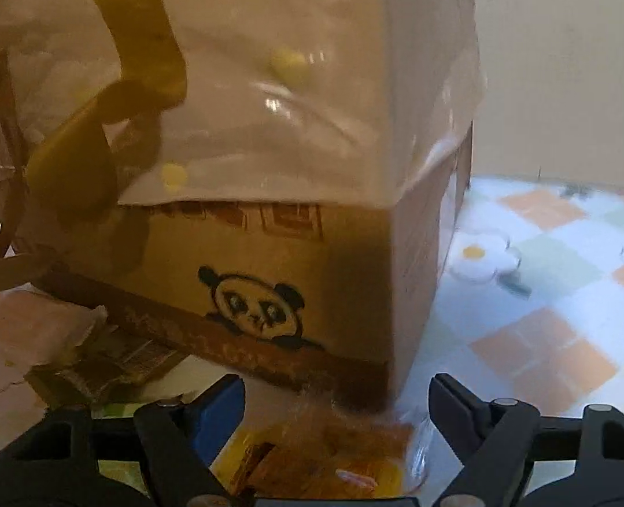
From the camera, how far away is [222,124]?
112 mm

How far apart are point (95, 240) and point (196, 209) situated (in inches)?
3.08

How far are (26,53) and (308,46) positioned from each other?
0.127 m

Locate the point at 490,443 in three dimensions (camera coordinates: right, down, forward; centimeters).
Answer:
(3.3, 3.6, 7.0)

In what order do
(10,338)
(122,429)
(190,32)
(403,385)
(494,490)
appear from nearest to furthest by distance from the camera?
(494,490)
(122,429)
(190,32)
(403,385)
(10,338)

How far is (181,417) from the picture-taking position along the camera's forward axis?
94 millimetres

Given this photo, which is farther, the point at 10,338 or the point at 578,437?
the point at 10,338

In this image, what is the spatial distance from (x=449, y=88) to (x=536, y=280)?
13.3 cm

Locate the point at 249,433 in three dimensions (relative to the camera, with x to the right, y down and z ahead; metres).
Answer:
(-0.027, 0.075, 0.168)

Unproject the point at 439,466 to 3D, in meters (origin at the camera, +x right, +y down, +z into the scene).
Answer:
(0.048, 0.080, 0.144)

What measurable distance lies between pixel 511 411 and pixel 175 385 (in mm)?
161

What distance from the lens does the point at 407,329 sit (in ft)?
0.520

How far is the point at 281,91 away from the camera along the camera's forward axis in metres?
0.100

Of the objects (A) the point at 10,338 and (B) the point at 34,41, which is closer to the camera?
(B) the point at 34,41

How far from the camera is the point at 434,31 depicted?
0.389ft

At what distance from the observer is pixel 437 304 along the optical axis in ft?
0.714

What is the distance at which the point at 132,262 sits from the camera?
18.1 cm

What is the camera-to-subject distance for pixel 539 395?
0.526 ft

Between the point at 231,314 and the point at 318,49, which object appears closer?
the point at 318,49

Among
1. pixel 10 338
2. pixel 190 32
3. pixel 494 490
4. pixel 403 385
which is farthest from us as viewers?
pixel 10 338

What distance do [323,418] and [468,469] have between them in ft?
0.346

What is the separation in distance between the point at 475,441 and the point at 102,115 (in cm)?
12.9

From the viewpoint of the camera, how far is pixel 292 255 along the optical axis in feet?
0.439
